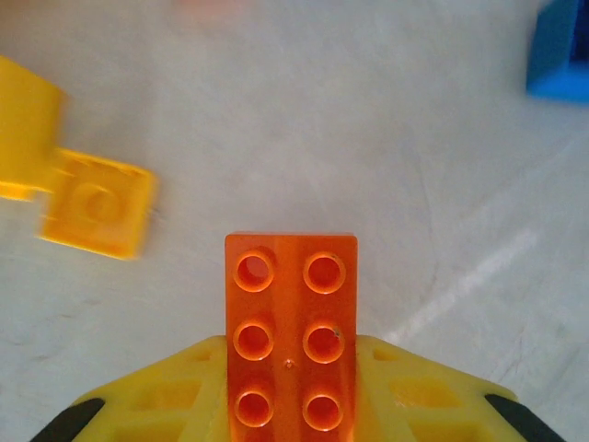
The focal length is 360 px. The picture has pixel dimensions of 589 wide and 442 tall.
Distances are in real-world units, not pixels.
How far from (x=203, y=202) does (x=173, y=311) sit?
4.2cm

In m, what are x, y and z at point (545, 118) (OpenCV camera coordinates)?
(0.093, -0.038, 0.130)

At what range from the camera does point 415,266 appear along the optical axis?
131 mm

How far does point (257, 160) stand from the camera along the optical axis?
13.3 centimetres

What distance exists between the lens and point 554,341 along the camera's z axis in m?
0.129

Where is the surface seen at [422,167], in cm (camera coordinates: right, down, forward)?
(4.9, -2.0, 13.1)

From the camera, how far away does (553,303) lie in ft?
0.423

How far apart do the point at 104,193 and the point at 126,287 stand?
0.036m

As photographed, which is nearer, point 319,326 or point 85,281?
point 319,326

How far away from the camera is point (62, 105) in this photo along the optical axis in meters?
0.135

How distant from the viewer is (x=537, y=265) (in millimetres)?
129

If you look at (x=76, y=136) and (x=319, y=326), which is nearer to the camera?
(x=319, y=326)

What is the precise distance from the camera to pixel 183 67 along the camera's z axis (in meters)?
0.135

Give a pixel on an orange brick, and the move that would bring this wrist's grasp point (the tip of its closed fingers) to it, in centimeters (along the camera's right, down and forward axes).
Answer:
[292,295], offset (0.0, -1.9, -1.4)

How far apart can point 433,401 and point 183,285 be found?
3.67 inches

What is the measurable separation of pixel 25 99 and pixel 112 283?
0.224 feet

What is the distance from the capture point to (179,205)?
13.4 centimetres
